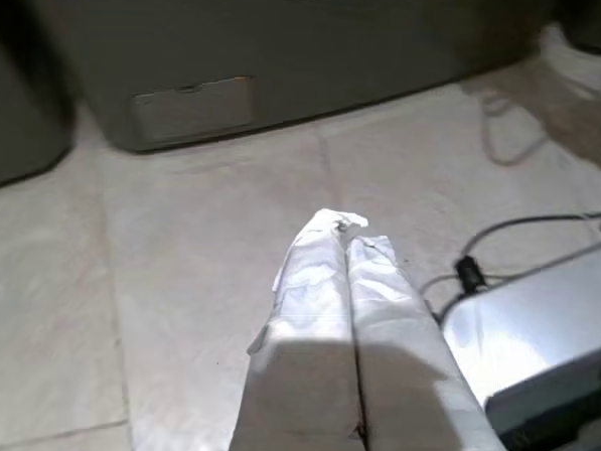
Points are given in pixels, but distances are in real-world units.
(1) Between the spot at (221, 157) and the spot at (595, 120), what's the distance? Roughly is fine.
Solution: The distance is about 61 cm.
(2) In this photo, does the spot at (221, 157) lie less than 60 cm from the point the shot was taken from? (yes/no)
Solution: no
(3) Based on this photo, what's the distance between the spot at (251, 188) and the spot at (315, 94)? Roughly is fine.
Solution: Around 18 cm, point to point.
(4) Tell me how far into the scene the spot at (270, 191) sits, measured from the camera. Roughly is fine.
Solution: It's roughly 108 cm from the lens.
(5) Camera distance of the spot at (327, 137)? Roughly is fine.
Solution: The camera is 112 cm from the spot at (327, 137).
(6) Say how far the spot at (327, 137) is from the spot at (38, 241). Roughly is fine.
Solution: ~51 cm
